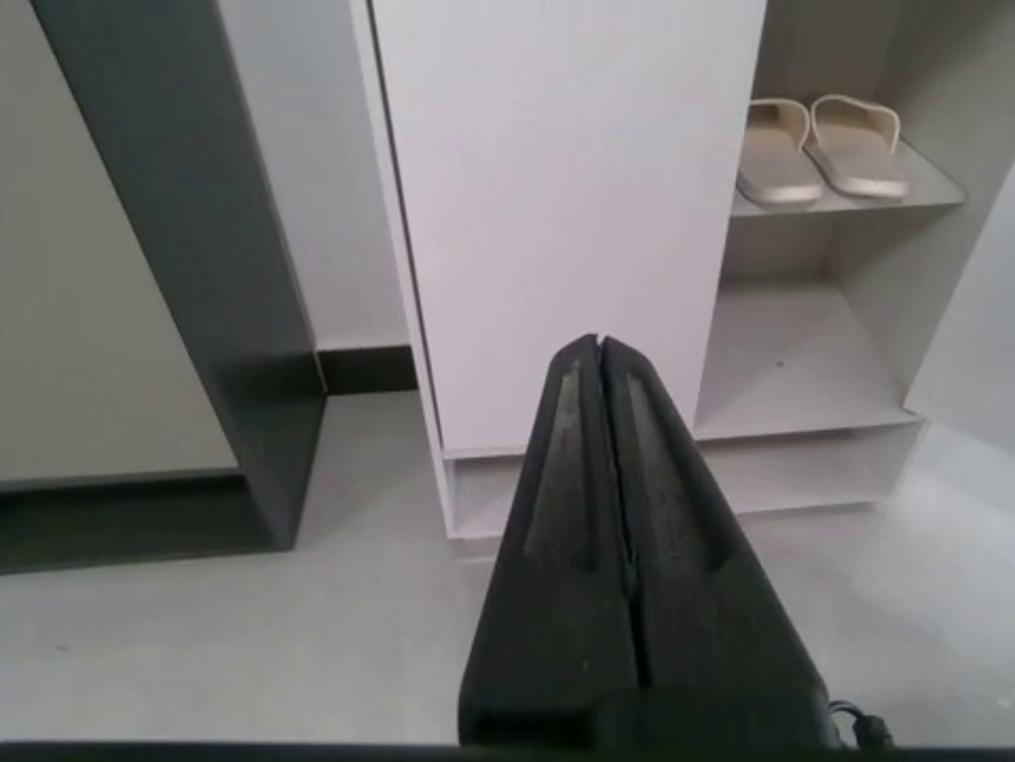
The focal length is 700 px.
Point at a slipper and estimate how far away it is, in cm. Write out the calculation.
Position in the image: (853, 125)
Edge pixels: (809, 142), (893, 149)
Size in pixels = √((893 − 809)² + (149 − 142)²) = 84 px
Physical size ≈ 7.7 cm
Distance from the camera = focal length × physical size / size in pixels = 700 × 7.7 / 84 = 64.2 cm
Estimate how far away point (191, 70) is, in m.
0.572
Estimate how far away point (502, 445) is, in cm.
66.2
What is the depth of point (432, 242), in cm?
50.8
